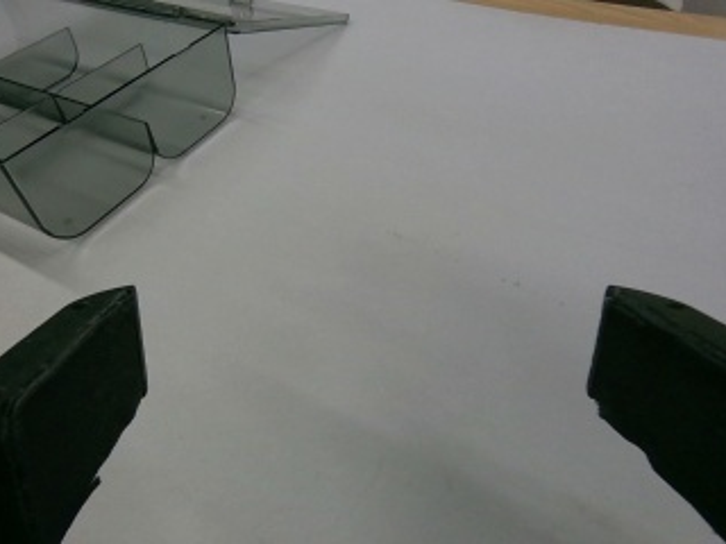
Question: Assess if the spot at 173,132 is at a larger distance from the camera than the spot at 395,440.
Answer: yes

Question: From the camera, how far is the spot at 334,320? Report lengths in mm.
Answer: 163 millimeters

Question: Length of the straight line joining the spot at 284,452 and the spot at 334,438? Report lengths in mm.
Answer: 14 millimeters

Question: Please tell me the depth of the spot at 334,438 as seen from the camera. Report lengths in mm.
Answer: 136 millimeters

